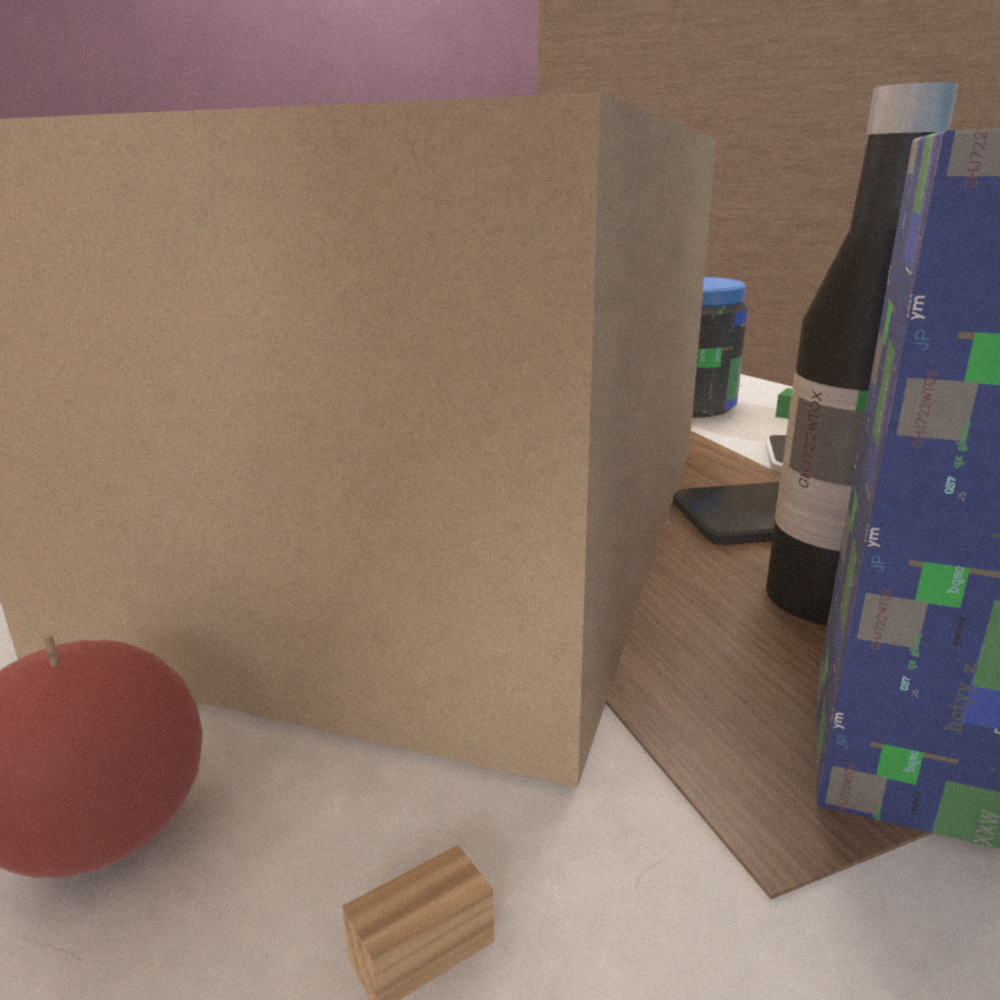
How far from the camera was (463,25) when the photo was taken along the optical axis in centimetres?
93.6

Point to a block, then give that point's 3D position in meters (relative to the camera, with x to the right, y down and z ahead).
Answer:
(419, 925), at (-0.021, 0.113, 0.206)

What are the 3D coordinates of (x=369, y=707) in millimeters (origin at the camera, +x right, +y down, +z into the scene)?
(-49, 79, 295)

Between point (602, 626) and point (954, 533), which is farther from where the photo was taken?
point (602, 626)

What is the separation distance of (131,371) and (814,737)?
0.936ft

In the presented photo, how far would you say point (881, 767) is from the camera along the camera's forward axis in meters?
0.253

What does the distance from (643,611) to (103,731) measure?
0.247 metres

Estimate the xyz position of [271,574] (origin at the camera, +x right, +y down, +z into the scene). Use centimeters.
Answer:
(-8.4, 2.7, 28.6)

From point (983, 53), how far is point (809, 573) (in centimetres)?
373.5

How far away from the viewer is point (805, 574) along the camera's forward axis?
370mm

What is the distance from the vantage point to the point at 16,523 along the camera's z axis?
0.320m

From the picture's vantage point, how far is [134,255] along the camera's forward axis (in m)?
0.253

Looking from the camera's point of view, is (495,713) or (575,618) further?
(495,713)

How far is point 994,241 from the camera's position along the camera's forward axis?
190 mm

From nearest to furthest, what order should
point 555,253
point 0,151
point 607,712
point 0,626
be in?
point 555,253
point 0,151
point 607,712
point 0,626

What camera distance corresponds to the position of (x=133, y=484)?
0.291m

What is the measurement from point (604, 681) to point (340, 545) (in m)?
0.119

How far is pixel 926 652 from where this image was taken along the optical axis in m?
0.234
